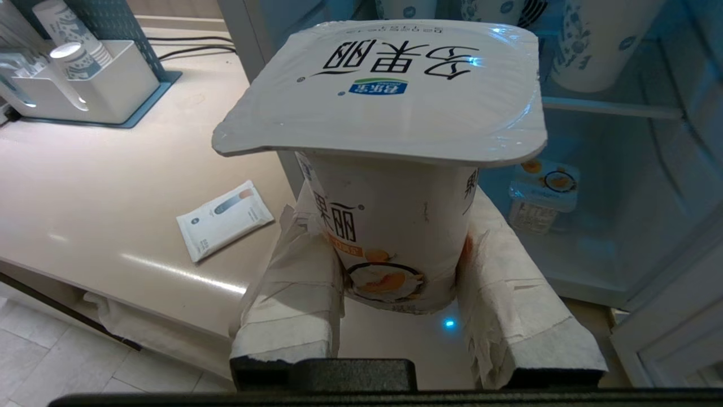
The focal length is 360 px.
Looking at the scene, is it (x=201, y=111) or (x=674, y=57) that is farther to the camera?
(x=201, y=111)

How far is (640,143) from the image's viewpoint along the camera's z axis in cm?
35.0

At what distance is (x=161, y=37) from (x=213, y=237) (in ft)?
2.322

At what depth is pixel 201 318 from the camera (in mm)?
445

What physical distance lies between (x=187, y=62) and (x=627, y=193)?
901 millimetres

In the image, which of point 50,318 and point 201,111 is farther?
point 50,318

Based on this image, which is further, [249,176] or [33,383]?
[33,383]

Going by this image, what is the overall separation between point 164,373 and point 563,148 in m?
1.422

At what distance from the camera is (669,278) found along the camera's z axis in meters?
0.292

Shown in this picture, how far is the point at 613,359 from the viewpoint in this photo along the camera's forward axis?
1.219ft

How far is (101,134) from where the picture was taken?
2.349 ft

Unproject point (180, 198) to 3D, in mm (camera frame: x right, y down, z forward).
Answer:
(-286, -11, 578)

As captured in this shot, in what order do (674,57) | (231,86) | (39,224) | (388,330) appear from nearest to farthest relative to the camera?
1. (674,57)
2. (388,330)
3. (39,224)
4. (231,86)

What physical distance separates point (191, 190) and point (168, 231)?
0.262 ft

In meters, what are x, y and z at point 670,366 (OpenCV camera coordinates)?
(0.254, 0.133, 0.301)

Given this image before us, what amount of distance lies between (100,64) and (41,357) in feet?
4.444

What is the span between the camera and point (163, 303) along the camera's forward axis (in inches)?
18.22

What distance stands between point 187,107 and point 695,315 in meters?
0.811

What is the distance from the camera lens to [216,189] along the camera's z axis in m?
0.579

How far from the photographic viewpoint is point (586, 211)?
41.6cm

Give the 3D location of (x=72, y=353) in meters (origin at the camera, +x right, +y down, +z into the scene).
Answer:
(-1.110, 0.567, 1.404)

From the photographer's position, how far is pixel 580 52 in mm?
295

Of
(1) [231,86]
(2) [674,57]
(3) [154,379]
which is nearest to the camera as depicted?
(2) [674,57]
